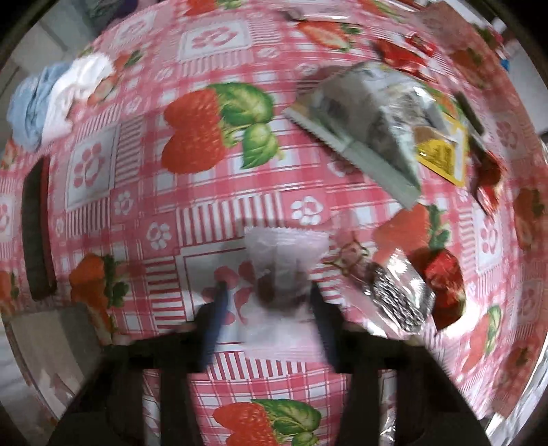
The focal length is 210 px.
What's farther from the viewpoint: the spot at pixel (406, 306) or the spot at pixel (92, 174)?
the spot at pixel (92, 174)

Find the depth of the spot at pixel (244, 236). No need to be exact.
about 125 mm

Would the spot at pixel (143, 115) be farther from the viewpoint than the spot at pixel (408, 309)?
yes

